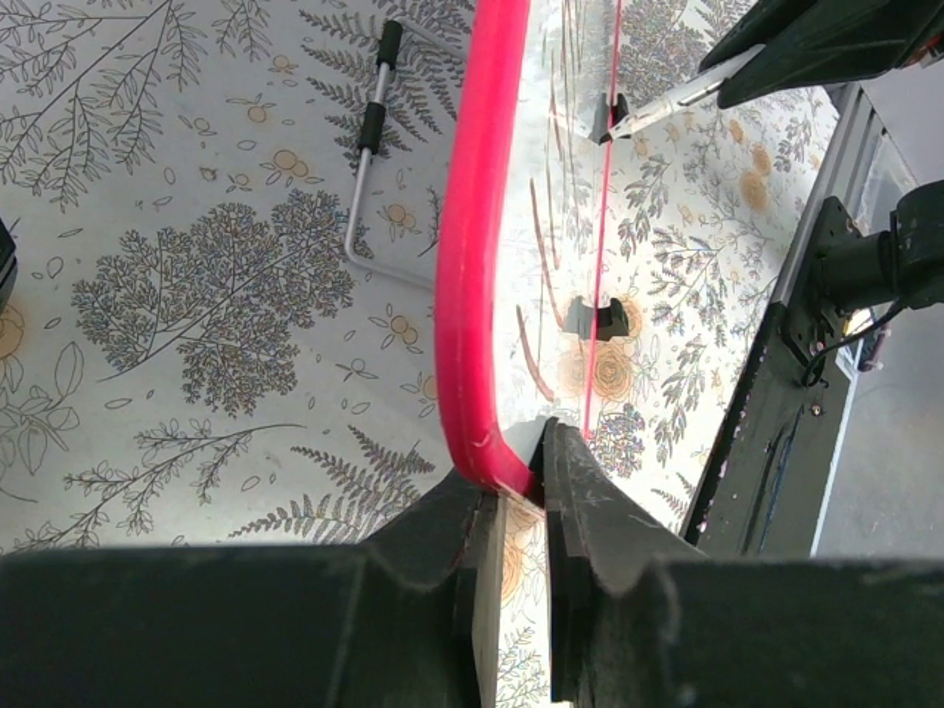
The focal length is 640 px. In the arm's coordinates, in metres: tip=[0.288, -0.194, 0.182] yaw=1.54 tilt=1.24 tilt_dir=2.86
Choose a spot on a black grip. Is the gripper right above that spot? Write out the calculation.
Black grip: at (391, 36)
Spot straight below the gripper: (307, 488)
Error right in the picture ≈ 0.015 m
Error up in the picture ≈ 0.244 m
Picture right, in the arm's axes = (cos(yaw), sin(yaw)) = (cos(1.54), sin(1.54)) = (0.031, 1.000)
Picture up, in the arm's axes = (-sin(yaw), cos(yaw)) = (-1.000, 0.031)
Move = error right × picture right + error up × picture up = 0.015 × (0.031, 1.000) + 0.244 × (-1.000, 0.031) = (-0.244, 0.023) m
Target = tip + move = (0.288, -0.194) + (-0.244, 0.023) = (0.044, -0.171) m
Length of the move = √((-0.244)² + 0.023²) = 0.245 m
Lined up (within 0.02 m)? 0.245 ≥ 0.02, so no
